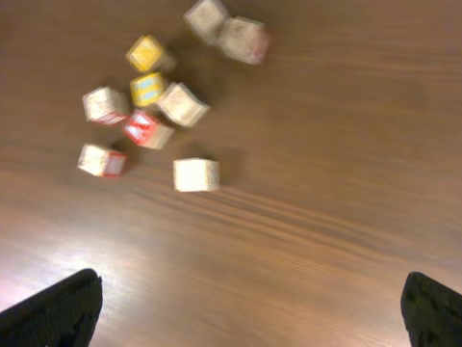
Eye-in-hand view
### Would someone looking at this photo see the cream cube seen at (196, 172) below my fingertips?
Nope.

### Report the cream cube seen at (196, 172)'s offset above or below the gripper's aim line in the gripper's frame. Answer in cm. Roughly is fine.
Down by 6 cm.

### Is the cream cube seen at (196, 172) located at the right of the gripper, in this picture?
Nope.

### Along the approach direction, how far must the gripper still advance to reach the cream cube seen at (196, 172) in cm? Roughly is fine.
21 cm.

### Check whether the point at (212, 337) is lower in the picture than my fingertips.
Yep.

